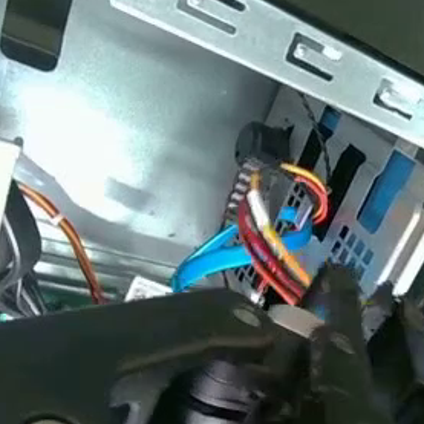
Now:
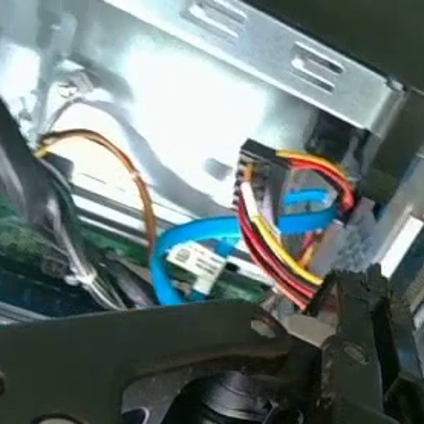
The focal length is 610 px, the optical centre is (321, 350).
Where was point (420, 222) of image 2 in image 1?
out of view
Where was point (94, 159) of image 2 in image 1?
hidden
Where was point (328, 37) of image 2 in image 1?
[418, 70]
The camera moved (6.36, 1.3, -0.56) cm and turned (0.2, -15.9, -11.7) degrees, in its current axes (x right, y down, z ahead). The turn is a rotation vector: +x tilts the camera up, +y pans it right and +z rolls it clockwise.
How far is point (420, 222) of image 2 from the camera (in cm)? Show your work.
In image 1: out of view, so can't triangulate
Depth by eye ≈ 17.3 cm
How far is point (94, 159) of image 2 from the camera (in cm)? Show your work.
In image 1: hidden, so can't triangulate
Depth by eye ≈ 29.6 cm
